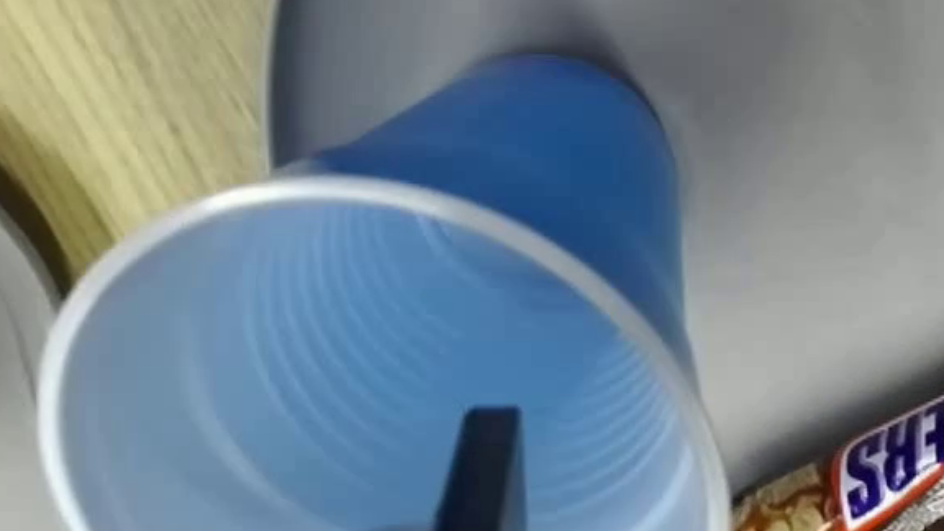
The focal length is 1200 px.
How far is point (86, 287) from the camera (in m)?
0.145
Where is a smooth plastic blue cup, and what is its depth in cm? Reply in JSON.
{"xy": [438, 276], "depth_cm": 25.6}
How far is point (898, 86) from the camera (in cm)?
24.5
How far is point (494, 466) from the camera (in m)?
0.138
